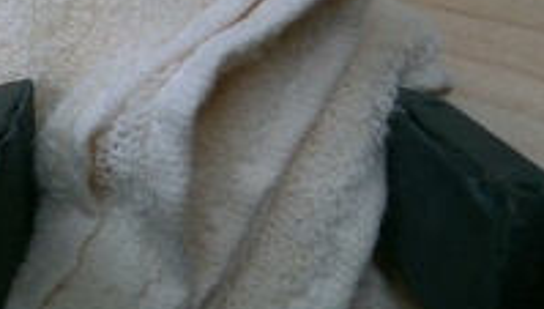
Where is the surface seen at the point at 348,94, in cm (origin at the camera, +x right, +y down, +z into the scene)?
(1.1, -0.9, 8.9)

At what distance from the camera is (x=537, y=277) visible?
74 mm

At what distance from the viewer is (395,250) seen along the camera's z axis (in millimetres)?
92

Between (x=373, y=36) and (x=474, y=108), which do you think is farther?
(x=474, y=108)

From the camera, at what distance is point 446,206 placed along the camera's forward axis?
0.079 meters

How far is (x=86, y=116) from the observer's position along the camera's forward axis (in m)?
0.075

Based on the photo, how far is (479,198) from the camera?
0.242ft

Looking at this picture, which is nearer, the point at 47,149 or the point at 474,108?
the point at 47,149

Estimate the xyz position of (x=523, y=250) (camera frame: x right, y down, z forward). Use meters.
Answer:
(0.026, 0.010, 0.072)

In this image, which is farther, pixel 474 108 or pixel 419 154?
pixel 474 108

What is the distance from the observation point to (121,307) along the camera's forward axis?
0.254 feet

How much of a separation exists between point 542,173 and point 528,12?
2.29 inches

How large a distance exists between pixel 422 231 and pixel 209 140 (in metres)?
0.030

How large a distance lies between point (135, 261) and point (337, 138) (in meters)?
0.033

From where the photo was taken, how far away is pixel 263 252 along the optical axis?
3.33 inches

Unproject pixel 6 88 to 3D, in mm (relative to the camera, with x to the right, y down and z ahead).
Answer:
(-37, -9, 78)

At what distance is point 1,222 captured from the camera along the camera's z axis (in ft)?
0.228

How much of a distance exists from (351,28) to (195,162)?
29 mm

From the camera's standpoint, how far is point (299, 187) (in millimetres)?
85
